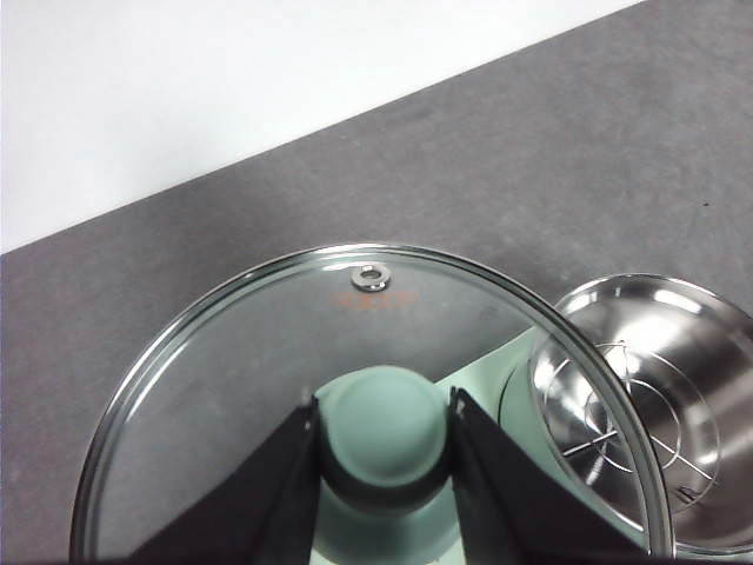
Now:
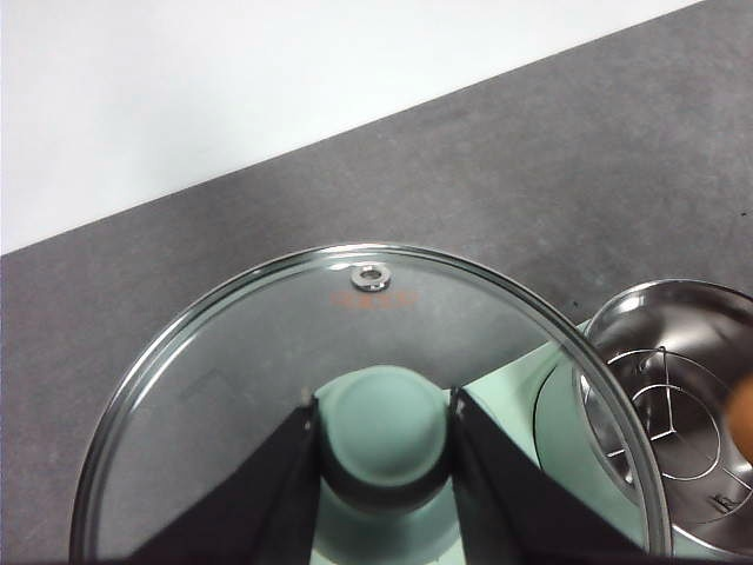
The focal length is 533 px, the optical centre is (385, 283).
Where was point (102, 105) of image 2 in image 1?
[53, 116]
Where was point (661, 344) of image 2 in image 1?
[622, 337]
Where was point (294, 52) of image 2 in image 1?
[249, 56]
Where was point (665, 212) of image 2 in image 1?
[628, 205]
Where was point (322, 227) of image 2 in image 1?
[287, 232]
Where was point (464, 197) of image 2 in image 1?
[428, 196]
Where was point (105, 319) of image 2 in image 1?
[65, 333]
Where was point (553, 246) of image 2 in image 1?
[518, 243]
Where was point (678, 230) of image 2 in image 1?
[641, 222]
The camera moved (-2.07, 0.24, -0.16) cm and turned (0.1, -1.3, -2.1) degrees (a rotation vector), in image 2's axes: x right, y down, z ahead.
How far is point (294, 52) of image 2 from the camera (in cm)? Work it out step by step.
Same point in image 1: (249, 56)
Lens distortion: small
Corrected for the turn = (249, 56) rotated by (-0.1, 1.3, 2.1) degrees = (270, 54)
Disparity in x = 270 − 294 = -24 px
Pixels from centre = 270 − 385 = -115 px
Depth = (focal length × move right − pixels from centre × move ahead) ÷ disparity = (533 × (-2.07) − (-115) × (-0.16)) ÷ (-24) = (-1103.31 − 18.4) ÷ (-24) = -1121.71 ÷ (-24) = 46.7 cm
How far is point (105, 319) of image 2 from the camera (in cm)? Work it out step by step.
Same point in image 1: (65, 333)
Lens distortion: small
Corrected for the turn = (65, 333) rotated by (-0.1, 1.3, 2.1) degrees = (80, 322)
Disparity in x = 80 − 105 = -25 px
Pixels from centre = 80 − 385 = -305 px
Depth = (focal length × move right − pixels from centre × move ahead) ÷ disparity = (533 × (-2.07) − (-305) × (-0.16)) ÷ (-25) = (-1103.31 − 48.8) ÷ (-25) = -1152.11 ÷ (-25) = 46.1 cm
